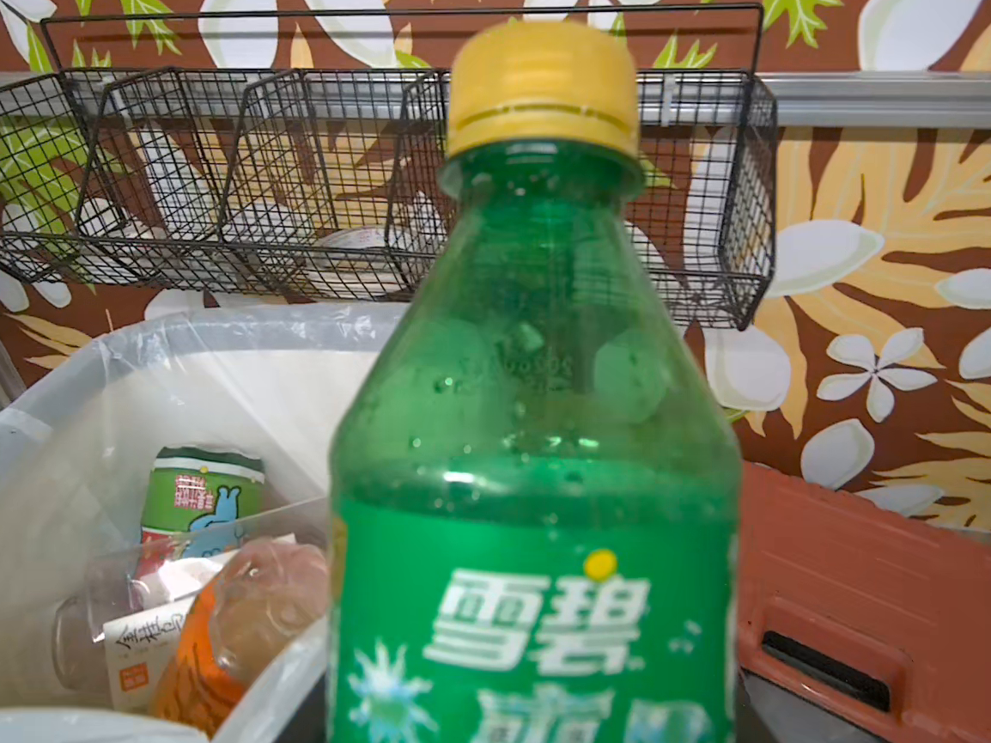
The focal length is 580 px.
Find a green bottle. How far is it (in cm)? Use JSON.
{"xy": [475, 730], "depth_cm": 5.6}
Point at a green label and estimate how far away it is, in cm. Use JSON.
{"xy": [531, 662], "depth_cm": 5.6}
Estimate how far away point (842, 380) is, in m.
0.540
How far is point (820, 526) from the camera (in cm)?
51.2
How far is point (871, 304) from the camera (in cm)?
49.8
